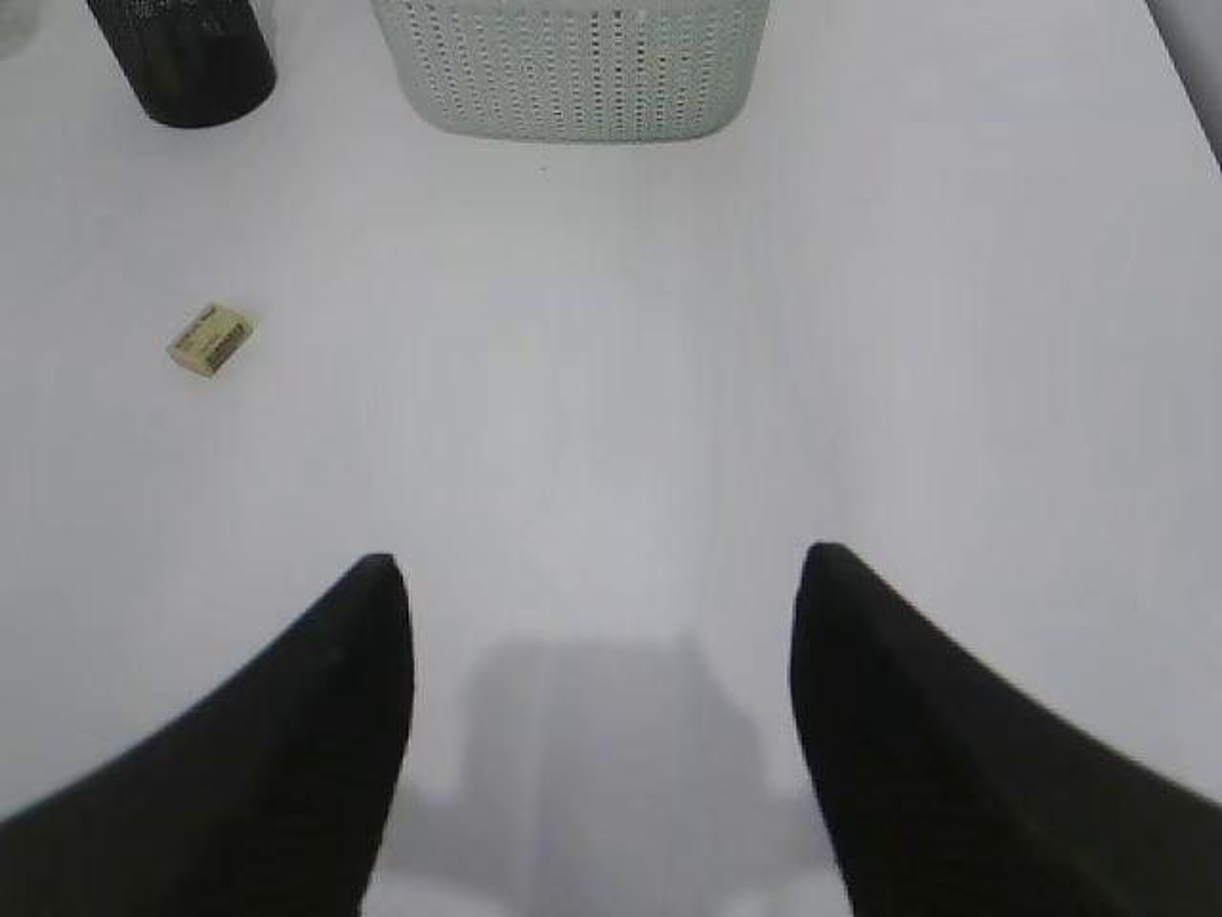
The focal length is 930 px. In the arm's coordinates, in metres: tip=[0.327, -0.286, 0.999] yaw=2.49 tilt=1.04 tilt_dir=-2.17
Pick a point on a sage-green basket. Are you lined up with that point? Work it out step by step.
Sage-green basket: pixel (569, 67)
Where the gripper would land, going straight down: (656, 899)
Error right in the picture ≈ -0.025 m
Error up in the picture ≈ 0.374 m
Picture right, in the arm's axes = (cos(yaw), sin(yaw)) = (cos(2.49), sin(2.49)) = (-0.795, 0.606)
Picture up, in the arm's axes = (-sin(yaw), cos(yaw)) = (-0.606, -0.795)
Move = error right × picture right + error up × picture up = -0.025 × (-0.795, 0.606) + 0.374 × (-0.606, -0.795) = (-0.207, -0.312) m
Goal = tip + move = (0.327, -0.286) + (-0.207, -0.312) = (0.120, -0.598) m
Distance to move = √((-0.207)² + (-0.312)²) = 0.374 m
Lined up (within 0.02 m)? 0.374 ≥ 0.02, so no
